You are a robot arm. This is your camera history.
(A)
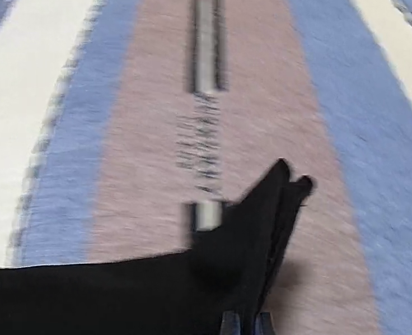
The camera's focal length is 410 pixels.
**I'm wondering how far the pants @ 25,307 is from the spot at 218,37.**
38.3 cm

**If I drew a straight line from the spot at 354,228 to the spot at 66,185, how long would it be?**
26.8 cm

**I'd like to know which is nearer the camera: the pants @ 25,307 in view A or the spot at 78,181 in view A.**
the pants @ 25,307 in view A

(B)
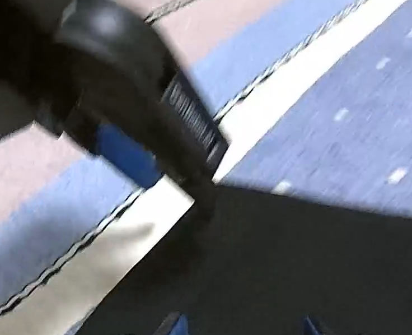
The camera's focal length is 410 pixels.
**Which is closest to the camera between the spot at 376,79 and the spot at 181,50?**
the spot at 376,79

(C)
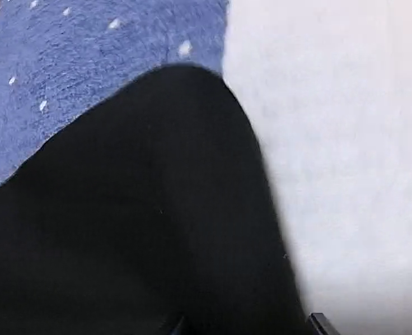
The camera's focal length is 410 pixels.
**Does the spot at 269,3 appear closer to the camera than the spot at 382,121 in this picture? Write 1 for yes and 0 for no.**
0

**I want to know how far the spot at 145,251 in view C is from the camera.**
17.4 cm

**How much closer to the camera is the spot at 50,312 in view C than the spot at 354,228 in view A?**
10.5 cm

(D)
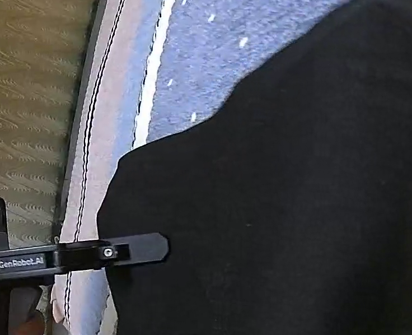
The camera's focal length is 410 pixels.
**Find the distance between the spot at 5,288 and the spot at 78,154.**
67.3 cm

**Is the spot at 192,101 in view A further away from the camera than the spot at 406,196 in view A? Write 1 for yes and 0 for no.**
1

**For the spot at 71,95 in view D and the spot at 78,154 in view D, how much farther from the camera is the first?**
16.4 cm

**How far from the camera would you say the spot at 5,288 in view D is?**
25.1 cm

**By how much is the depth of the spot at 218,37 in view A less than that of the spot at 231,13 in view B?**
9.1 cm

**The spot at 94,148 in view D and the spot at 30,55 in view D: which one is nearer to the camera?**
the spot at 94,148 in view D

